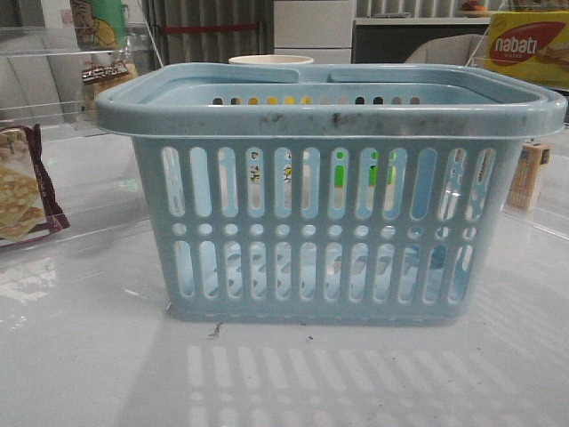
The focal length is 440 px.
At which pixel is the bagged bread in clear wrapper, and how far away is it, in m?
(98, 76), 0.545 m
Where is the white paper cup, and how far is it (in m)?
(249, 59), 0.668 m
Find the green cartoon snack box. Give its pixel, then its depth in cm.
(99, 25), 58.6 cm
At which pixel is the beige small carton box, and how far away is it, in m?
(537, 154), 0.522 m
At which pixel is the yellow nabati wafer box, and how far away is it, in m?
(532, 46), 0.587 m
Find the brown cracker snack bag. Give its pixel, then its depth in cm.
(29, 205), 47.1 cm
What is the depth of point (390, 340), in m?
0.344
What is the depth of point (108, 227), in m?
0.523
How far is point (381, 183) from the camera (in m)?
0.297
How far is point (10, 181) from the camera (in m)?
0.459
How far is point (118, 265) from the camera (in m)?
0.447
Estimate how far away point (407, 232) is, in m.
0.315
